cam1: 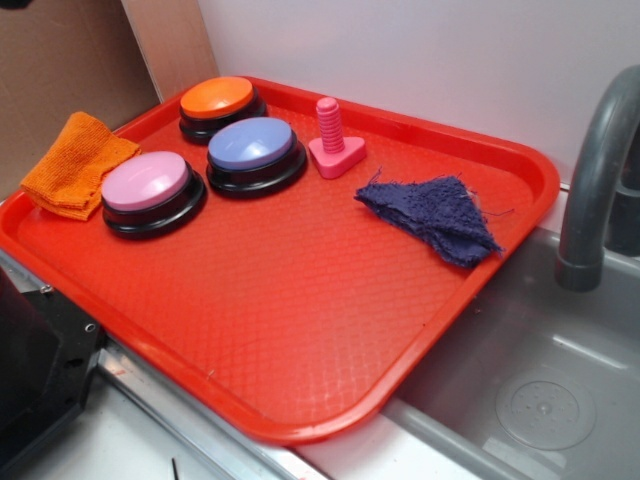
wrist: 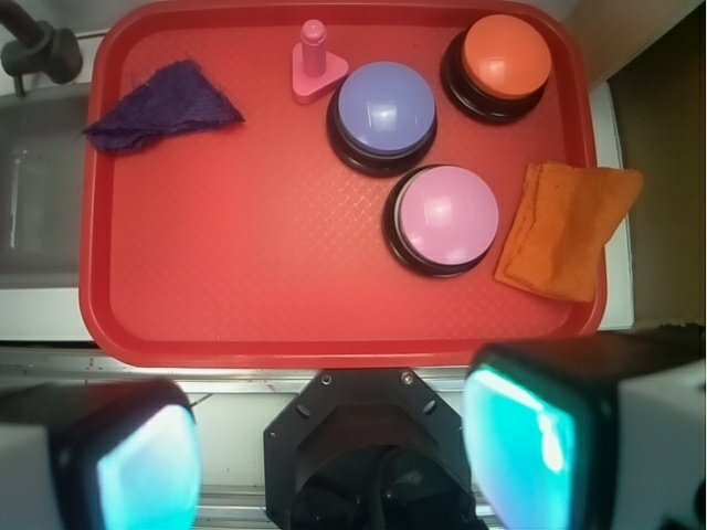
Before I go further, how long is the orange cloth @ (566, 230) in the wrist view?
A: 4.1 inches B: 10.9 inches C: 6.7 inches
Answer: A: 4.1 inches
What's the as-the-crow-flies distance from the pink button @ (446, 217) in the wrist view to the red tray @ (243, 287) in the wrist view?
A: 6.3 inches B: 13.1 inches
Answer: A: 6.3 inches
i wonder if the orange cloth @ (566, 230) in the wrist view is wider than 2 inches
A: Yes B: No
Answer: A: Yes
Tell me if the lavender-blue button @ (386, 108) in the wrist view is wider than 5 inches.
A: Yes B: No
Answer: B: No
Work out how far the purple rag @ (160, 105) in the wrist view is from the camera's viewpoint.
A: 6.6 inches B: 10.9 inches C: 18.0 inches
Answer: B: 10.9 inches
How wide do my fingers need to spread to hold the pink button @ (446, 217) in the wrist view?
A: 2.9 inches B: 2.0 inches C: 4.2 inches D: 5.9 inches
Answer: A: 2.9 inches
